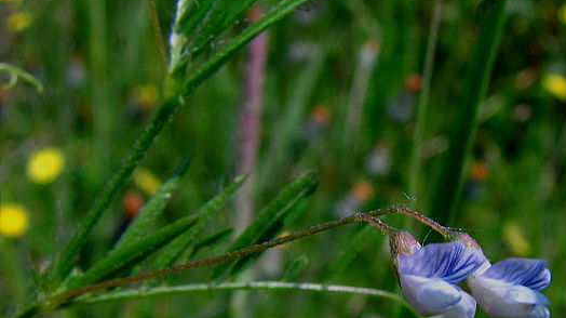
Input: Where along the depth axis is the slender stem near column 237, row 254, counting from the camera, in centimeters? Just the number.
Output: 9.1
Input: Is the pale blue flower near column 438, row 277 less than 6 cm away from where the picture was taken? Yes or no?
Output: no
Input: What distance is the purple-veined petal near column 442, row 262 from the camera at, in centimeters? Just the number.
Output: 8.8
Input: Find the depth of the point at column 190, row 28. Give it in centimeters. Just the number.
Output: 10.1
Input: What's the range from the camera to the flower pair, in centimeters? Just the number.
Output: 8.9
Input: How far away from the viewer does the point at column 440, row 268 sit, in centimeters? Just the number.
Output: 8.8
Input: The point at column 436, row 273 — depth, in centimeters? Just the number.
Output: 8.8
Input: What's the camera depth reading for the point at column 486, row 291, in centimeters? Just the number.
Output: 8.9
